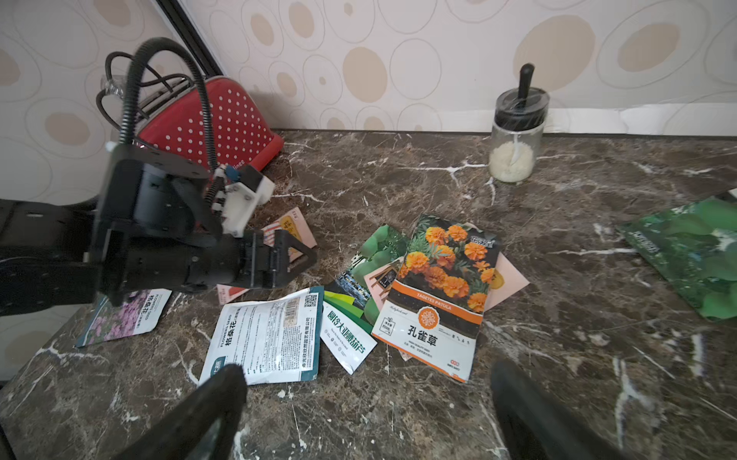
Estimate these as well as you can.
What's the z-distance of point column 62, row 329 from the camera (cm)?
47.8 centimeters or so.

I need to know which of the green packet at column 379, row 247 and the pink packet at column 513, row 275 is farther from the camera.
Looks like the green packet.

Can you tell how far point column 607, row 176 is from the camera (cm)?
36.2 centimeters, roughly.

Hey, which is nearer the camera, point column 199, row 28 or point column 80, row 23?
Point column 80, row 23 is closest.

